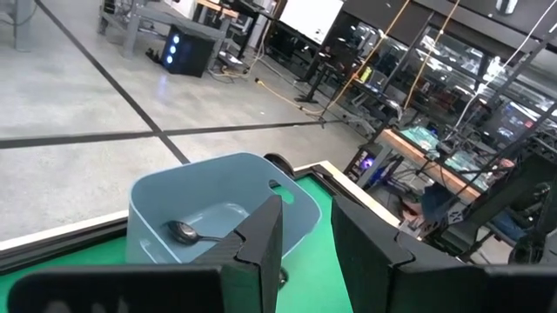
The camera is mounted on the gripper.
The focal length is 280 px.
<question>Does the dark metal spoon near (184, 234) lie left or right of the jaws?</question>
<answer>Left.</answer>
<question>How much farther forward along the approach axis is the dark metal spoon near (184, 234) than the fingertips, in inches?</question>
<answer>10.4 in.</answer>
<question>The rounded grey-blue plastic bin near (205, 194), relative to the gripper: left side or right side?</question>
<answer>Left.</answer>
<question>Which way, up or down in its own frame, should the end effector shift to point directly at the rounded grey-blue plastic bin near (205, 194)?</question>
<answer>Down.</answer>
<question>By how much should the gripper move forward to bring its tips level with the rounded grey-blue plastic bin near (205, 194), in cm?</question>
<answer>33.5 cm.</answer>
